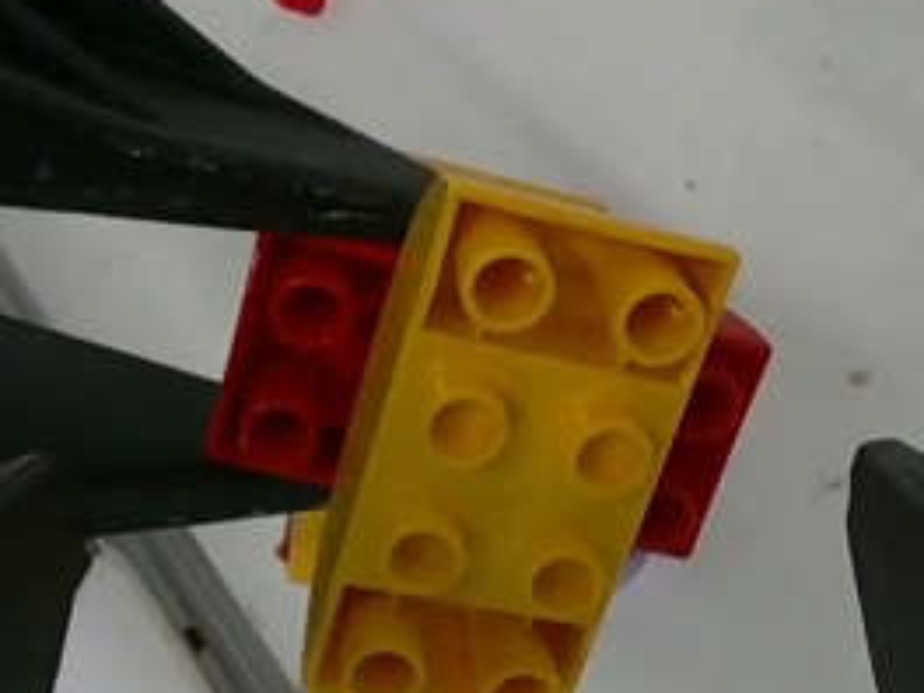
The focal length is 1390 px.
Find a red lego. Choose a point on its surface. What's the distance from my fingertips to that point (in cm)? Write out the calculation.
Where the fingertips would meet: at (462, 475), depth ≈ 14.9 cm
Red lego: at (694, 495), depth ≈ 17.4 cm
Ahead = object depth − fingertip depth = 17.4 − 14.9 = 2.5 cm
Right of the fingertips ≈ 2.8 cm
Down from the fingertips ≈ 0.6 cm
Straight-line distance = √(ahead² + right² + down²) = √(2.5² + 2.8² + 0.6²) = 3.8 cm
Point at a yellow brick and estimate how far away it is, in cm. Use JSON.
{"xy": [547, 323], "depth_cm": 14.5}
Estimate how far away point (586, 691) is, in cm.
38.3
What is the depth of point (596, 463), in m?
0.148
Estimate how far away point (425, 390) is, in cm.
14.4
